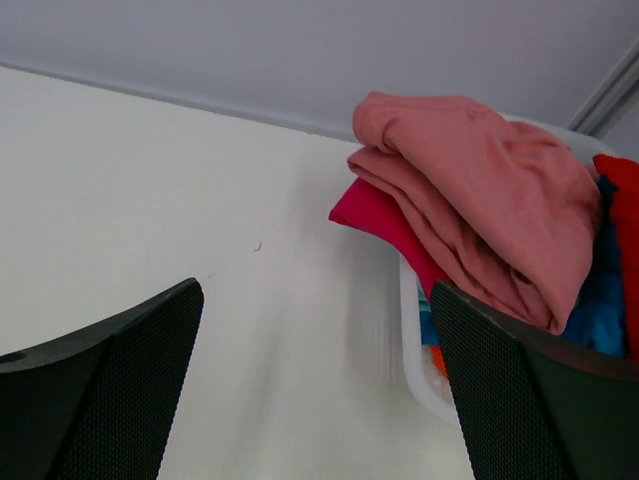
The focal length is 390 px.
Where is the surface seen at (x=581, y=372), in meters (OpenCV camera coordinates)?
(0.045, 0.023, 0.067)

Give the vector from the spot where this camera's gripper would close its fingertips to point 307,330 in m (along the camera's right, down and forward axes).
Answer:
(-0.010, 0.068, 0.223)

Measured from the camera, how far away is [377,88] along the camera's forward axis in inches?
19.89

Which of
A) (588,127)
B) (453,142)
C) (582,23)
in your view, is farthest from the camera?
(588,127)

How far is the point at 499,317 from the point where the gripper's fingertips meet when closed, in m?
0.068

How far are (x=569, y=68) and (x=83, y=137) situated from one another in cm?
58.4

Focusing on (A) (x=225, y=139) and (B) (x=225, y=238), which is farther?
(A) (x=225, y=139)

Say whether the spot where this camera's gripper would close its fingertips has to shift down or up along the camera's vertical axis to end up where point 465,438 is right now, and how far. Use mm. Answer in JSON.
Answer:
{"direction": "down", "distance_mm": 41}

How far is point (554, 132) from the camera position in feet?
1.495

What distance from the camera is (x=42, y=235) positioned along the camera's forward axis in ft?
1.273

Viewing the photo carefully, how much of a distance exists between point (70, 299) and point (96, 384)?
1.089ft

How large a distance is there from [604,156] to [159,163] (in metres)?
0.469

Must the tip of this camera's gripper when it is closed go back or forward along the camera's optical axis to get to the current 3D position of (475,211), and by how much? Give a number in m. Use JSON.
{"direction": "forward", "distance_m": 0.112}

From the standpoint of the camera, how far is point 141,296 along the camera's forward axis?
36.7 cm

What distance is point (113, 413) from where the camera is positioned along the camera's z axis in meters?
0.087

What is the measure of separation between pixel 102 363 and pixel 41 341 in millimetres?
321

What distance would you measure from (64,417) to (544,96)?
56.5 centimetres

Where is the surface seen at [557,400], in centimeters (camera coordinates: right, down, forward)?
(4.3, 2.9, 7.0)

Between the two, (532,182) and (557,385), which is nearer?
(557,385)

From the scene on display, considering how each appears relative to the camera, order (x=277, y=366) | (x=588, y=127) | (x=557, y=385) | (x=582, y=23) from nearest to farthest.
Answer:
(x=557, y=385)
(x=277, y=366)
(x=582, y=23)
(x=588, y=127)

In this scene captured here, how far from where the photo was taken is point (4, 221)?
391mm

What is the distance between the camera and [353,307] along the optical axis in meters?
0.394

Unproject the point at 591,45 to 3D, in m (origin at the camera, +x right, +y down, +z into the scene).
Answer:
(0.299, -0.214, 0.428)

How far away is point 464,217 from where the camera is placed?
0.266 metres

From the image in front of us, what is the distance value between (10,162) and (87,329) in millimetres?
460

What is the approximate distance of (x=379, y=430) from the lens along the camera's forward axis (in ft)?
1.085
